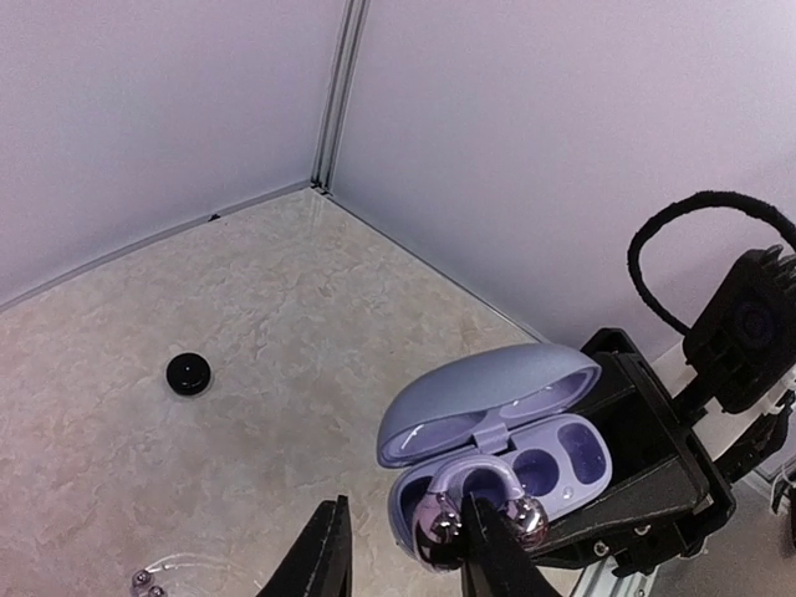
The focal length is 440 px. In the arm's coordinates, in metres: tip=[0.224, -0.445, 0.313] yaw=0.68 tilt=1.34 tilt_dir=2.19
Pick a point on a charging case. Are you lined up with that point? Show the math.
Charging case: pixel (499, 401)
Spot straight below the gripper: (405, 516)
Gap right in the picture: about 0.017 m
Gap up in the picture: about 0.020 m
Picture right, in the arm's axes = (cos(yaw), sin(yaw)) = (cos(0.68), sin(0.68)) = (0.778, 0.629)
Picture up, in the arm's axes = (-sin(yaw), cos(yaw)) = (-0.629, 0.778)
Move = gap right * picture right + gap up * picture up = 0.017 * (0.778, 0.629) + 0.020 * (-0.629, 0.778) = (0.001, 0.026) m
Goal = tip + move = (0.224, -0.445) + (0.001, 0.026) = (0.225, -0.419) m
Distance to move = sqrt(0.001^2 + 0.026^2) = 0.026 m
Lined up (within 0.02 m)? 0.026 >= 0.02, so no
